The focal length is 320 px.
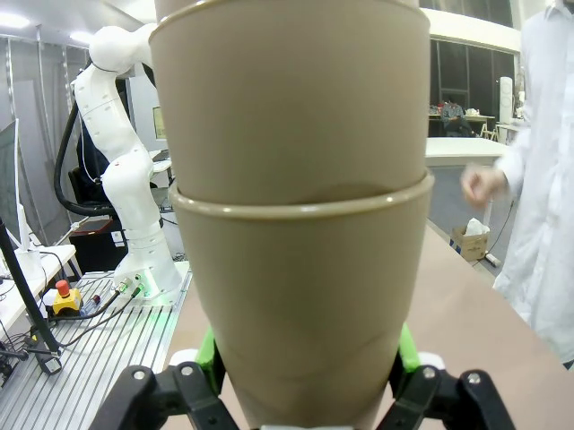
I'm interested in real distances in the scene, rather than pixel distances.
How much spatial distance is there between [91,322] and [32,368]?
225 millimetres

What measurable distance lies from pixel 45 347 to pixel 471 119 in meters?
6.771

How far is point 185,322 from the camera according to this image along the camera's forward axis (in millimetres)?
543

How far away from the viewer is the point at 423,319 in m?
0.490

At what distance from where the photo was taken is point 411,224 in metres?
0.069

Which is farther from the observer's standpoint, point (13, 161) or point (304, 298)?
point (13, 161)

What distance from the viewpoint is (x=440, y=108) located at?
17.605ft

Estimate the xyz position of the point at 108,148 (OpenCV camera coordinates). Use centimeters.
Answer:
(-44.5, -19.7, 69.7)

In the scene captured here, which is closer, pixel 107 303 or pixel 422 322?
pixel 422 322

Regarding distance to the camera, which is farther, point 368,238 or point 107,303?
point 107,303

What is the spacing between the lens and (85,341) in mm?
672

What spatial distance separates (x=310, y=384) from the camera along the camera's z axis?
3.31 inches

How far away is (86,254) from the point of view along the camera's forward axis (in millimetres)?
2162

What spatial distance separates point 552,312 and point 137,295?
3.304 ft

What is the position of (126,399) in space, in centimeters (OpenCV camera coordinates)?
(-4.3, 4.7, 7.1)

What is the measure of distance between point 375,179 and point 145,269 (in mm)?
875

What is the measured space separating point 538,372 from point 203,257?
50.9cm

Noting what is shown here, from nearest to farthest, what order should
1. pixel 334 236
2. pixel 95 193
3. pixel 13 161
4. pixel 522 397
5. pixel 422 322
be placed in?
pixel 334 236 < pixel 522 397 < pixel 422 322 < pixel 13 161 < pixel 95 193

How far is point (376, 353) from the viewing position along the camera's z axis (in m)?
0.085

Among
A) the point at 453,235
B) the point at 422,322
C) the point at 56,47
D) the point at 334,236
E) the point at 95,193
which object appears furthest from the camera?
the point at 56,47

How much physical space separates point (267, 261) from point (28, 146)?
436.6cm

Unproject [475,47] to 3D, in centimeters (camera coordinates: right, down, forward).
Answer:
(377.1, -360.3, 489.1)

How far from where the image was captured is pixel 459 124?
17.637 feet
